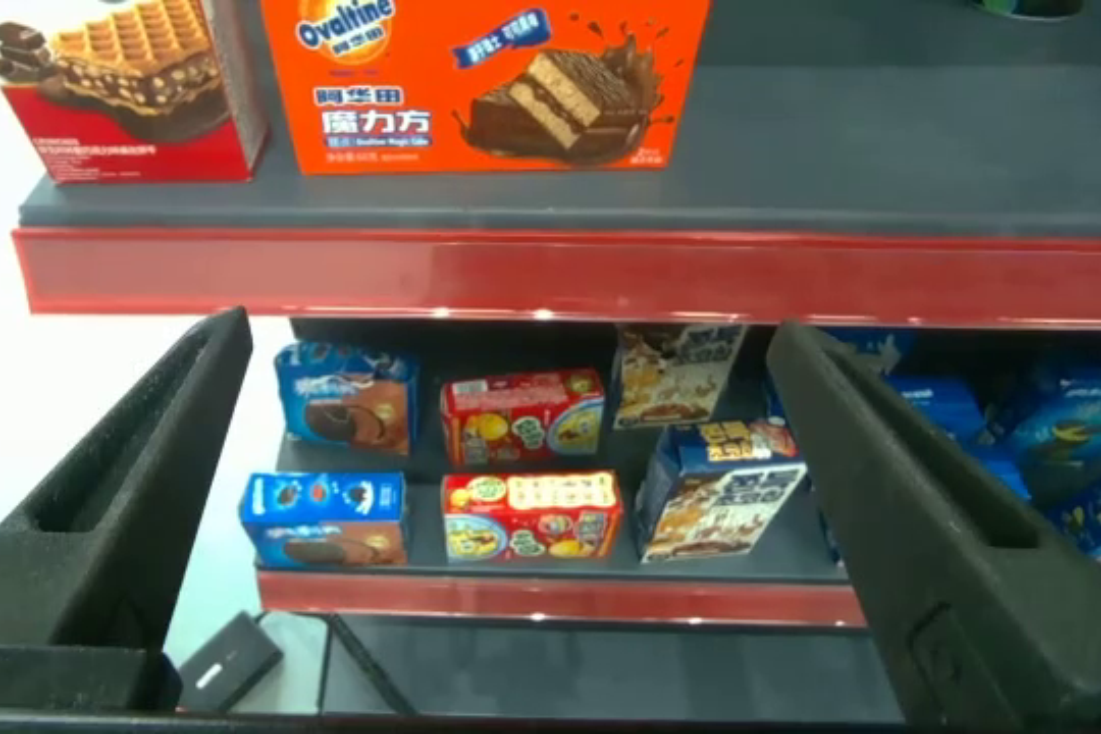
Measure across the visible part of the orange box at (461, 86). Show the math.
Actual size ≈ 15.6 cm
Edge pixels: (282, 86), (688, 86)
Size in the image = 688 − 282 = 406 px
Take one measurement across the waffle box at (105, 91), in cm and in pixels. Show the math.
Actual size ≈ 9.4 cm
Edge pixels: (3, 91), (255, 91)
Size in the image = 255 − 3 = 252 px
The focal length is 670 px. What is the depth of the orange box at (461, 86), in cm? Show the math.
Distance = focal length × actual size / size in the image = 670 × 15.6 / 406 = 25.7 cm
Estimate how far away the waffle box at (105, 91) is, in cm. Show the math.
Distance = focal length × actual size / size in the image = 670 × 9.4 / 252 = 25.0 cm
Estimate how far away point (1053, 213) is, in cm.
28.3
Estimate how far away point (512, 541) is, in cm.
56.4
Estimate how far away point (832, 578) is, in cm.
53.8
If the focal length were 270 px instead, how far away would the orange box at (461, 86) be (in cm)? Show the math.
Distance = focal length × actual size / size in the image = 270 × 15.6 / 406 = 10.4 cm
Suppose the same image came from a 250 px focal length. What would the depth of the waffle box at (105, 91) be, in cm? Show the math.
Distance = focal length × actual size / size in the image = 250 × 9.4 / 252 = 9.3 cm
